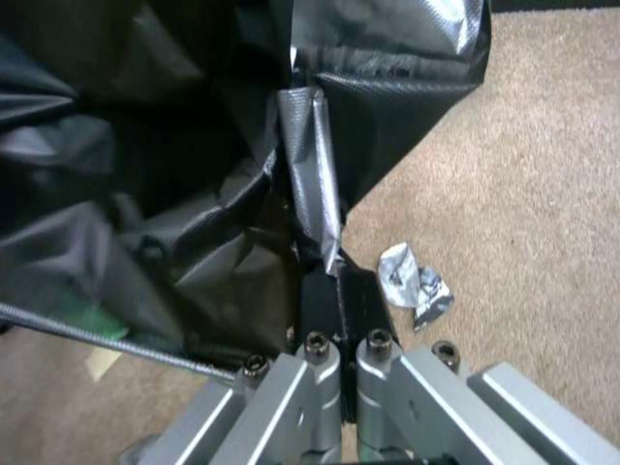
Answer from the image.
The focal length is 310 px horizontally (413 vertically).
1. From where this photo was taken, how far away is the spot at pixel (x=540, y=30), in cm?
~50.1 centimetres
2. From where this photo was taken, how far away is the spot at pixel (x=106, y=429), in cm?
~34.7 centimetres
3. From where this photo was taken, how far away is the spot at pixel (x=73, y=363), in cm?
~37.5 centimetres
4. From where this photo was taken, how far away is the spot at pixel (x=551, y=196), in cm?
~40.7 centimetres
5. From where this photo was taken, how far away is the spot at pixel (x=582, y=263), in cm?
~37.5 centimetres
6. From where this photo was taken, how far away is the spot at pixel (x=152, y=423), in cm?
~34.6 centimetres
